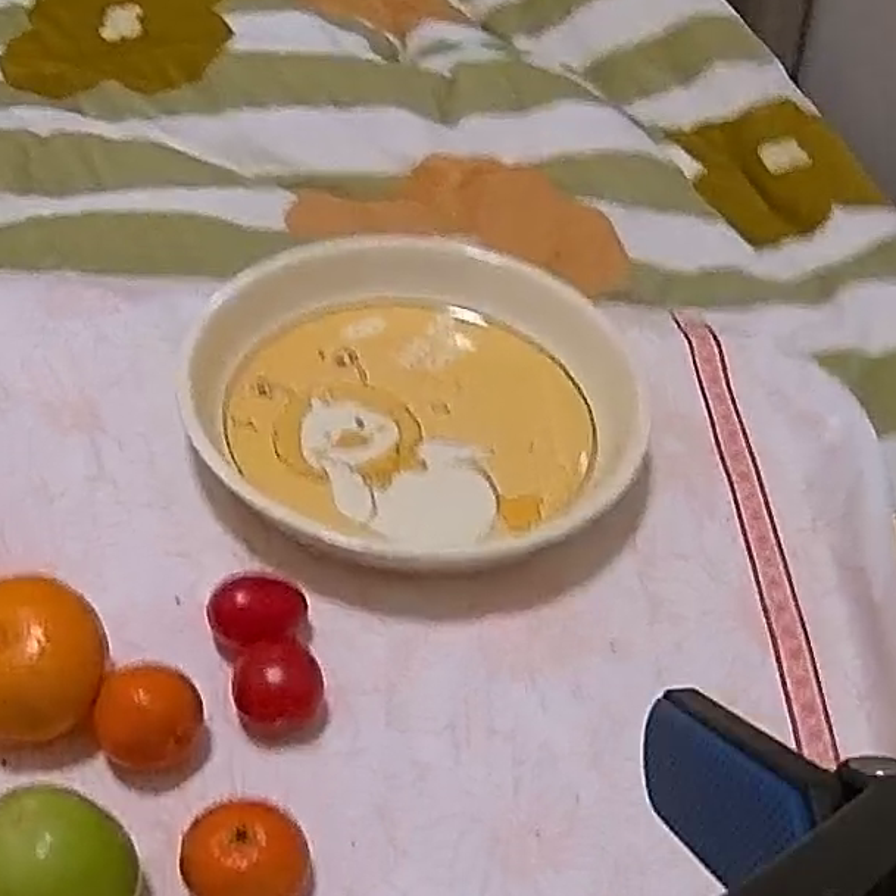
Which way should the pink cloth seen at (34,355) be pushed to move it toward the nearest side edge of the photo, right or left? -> left
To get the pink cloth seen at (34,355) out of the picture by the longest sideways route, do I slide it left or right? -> right
